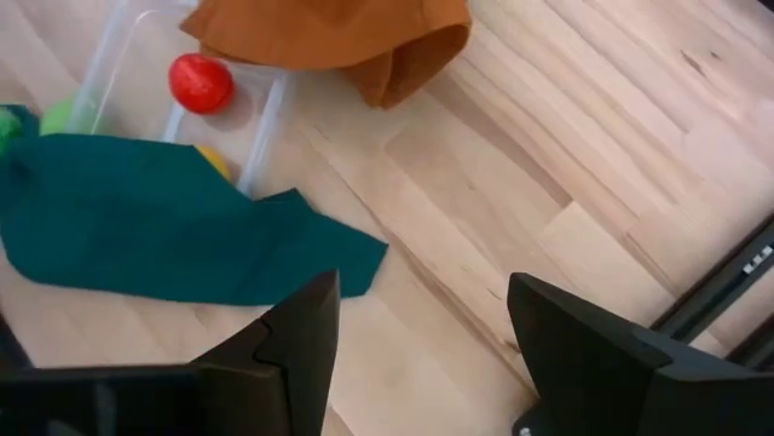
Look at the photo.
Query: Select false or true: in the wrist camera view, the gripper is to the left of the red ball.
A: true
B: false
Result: B
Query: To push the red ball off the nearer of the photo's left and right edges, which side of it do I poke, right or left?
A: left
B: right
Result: B
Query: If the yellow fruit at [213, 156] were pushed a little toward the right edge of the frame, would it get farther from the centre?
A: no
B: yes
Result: A
